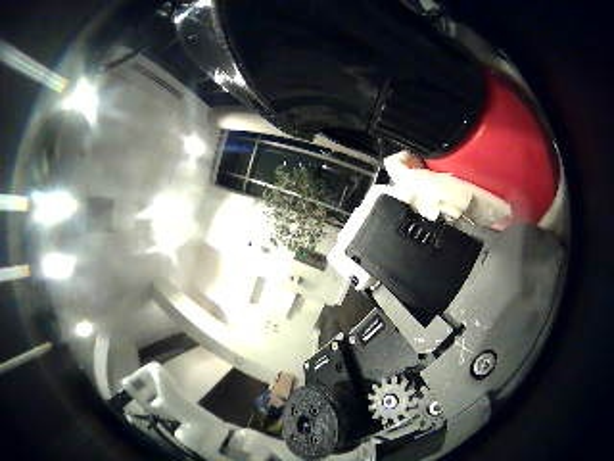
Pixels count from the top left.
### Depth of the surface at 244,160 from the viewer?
The surface at 244,160 sits about 3530 mm away.

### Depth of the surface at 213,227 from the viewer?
The surface at 213,227 sits about 3458 mm away.

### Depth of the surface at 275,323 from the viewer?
The surface at 275,323 sits about 3301 mm away.

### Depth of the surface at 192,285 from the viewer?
The surface at 192,285 sits about 3483 mm away.

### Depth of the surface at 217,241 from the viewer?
The surface at 217,241 sits about 3444 mm away.

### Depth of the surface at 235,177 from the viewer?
The surface at 235,177 sits about 3623 mm away.

